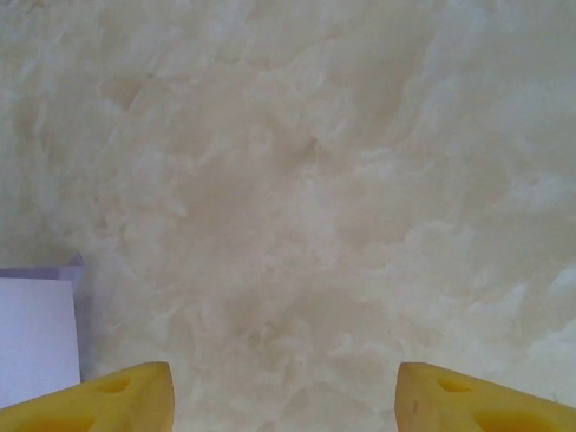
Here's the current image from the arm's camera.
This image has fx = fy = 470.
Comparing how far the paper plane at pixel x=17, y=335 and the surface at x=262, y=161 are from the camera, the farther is the paper plane at pixel x=17, y=335.
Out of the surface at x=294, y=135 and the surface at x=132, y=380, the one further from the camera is the surface at x=294, y=135.
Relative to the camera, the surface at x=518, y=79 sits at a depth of 6.6 inches.
